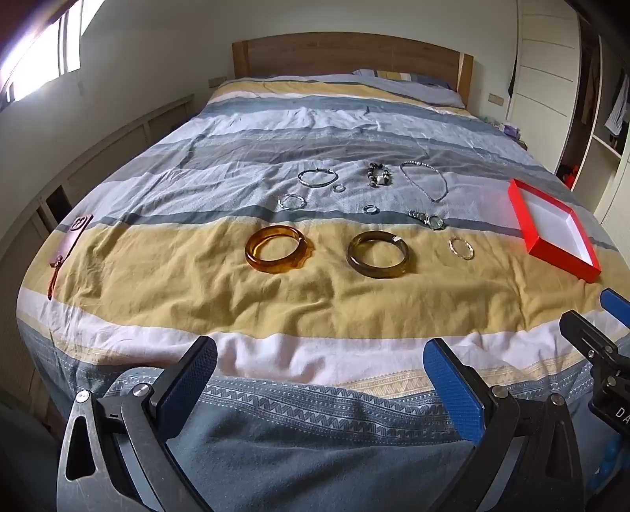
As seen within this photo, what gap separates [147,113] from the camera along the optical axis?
42.57 inches

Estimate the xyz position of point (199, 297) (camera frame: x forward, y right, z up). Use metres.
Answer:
(0.241, -0.132, -0.031)

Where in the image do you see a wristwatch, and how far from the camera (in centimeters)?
[429, 219], 33.0 centimeters

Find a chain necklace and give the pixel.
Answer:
[426, 180]

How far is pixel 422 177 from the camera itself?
1.403 ft

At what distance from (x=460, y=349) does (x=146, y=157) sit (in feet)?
2.977

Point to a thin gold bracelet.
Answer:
(461, 248)

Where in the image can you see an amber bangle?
(278, 249)

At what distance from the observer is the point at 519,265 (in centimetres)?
27.1

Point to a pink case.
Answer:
(75, 236)

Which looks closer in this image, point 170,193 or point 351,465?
point 351,465

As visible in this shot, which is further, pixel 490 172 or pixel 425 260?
pixel 490 172

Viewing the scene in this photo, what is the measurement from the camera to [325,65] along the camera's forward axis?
1.322 m

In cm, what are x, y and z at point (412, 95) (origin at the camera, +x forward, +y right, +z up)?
(119.4, 59.0, 111.3)

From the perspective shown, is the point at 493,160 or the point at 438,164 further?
the point at 493,160

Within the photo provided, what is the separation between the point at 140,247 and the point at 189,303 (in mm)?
163

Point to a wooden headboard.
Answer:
[351,53]

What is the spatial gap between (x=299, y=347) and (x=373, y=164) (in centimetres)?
38.4

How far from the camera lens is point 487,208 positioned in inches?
14.40

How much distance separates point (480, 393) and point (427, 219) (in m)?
0.311

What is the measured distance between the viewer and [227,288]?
25.0 centimetres

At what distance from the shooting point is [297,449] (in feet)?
0.428

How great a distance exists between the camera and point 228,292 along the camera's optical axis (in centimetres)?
24.8
